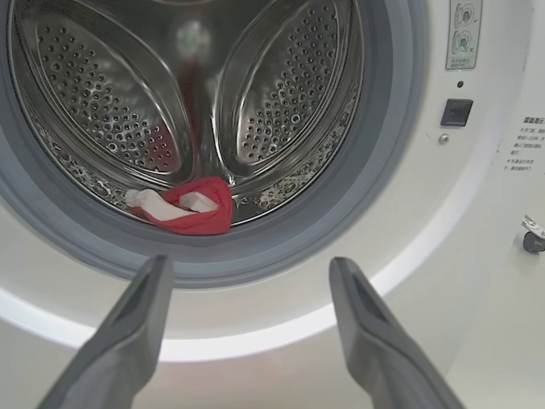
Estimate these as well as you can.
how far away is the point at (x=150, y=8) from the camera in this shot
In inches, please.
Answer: Estimated at 20.8 in.
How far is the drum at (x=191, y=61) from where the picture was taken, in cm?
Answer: The depth is 57.4 cm.
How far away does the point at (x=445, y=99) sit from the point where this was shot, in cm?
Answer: I'd estimate 30.0 cm.
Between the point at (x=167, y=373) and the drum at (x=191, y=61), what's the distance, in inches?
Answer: Straight line: 16.7 in.
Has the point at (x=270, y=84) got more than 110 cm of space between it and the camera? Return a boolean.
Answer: false
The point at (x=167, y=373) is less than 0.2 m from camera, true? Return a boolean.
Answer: false
